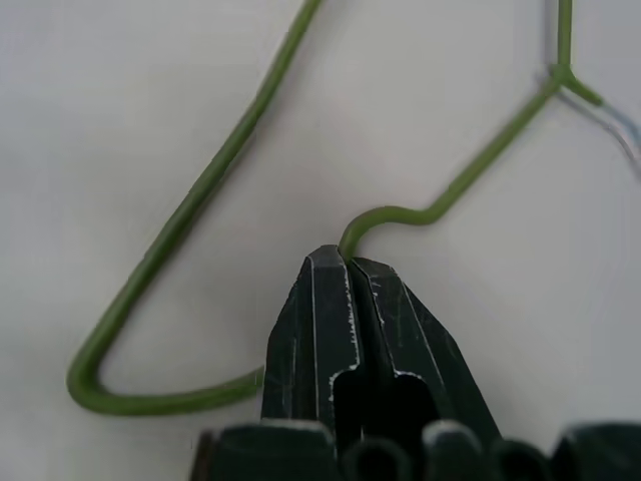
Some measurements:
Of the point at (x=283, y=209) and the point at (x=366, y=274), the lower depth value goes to the point at (x=366, y=274).
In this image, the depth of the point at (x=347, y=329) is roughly 6.4 cm.
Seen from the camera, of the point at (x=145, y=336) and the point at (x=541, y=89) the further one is the point at (x=541, y=89).
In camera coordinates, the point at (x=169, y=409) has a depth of 8.7 cm.
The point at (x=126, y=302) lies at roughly 9.0 cm from the camera.
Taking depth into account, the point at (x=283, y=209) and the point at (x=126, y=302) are 4.4 cm apart.
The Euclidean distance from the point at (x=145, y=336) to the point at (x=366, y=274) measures 5.3 cm.
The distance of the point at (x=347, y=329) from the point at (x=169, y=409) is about 5.0 cm.
